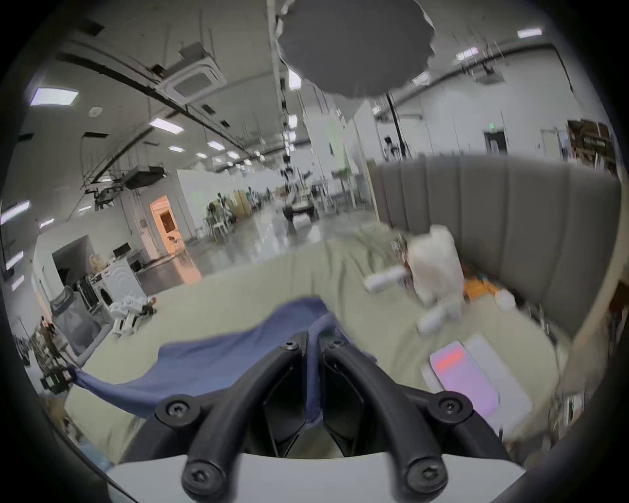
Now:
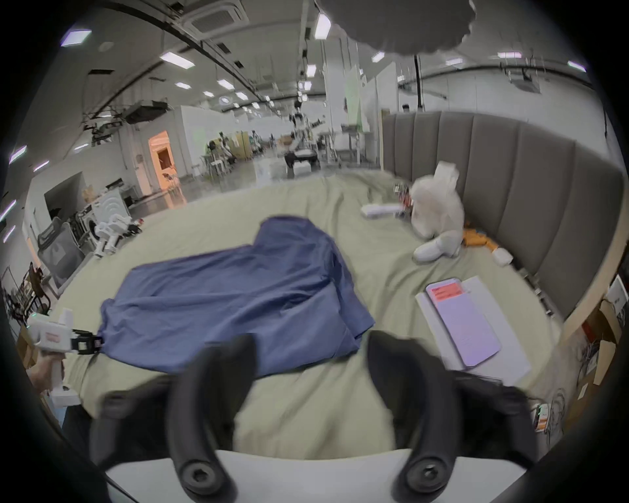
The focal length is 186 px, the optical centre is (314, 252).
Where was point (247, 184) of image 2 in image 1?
[252, 243]
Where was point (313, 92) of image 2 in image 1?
[299, 141]
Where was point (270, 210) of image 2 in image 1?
[278, 289]
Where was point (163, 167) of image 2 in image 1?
[167, 230]
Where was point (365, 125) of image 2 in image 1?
[353, 167]
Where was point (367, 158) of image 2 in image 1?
[361, 198]
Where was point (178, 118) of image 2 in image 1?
[175, 182]
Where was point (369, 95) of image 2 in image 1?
[351, 137]
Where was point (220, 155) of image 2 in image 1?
[221, 216]
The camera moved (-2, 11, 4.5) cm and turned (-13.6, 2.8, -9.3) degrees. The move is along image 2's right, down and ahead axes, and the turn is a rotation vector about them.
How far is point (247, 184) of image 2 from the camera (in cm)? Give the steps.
Match in image 1: (252, 243)
Lens distortion: too large to triangulate
Estimated depth ≈ 335.6 cm
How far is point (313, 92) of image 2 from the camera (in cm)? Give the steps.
Match in image 1: (299, 141)
Lens distortion: too large to triangulate
Estimated depth ≈ 557.2 cm
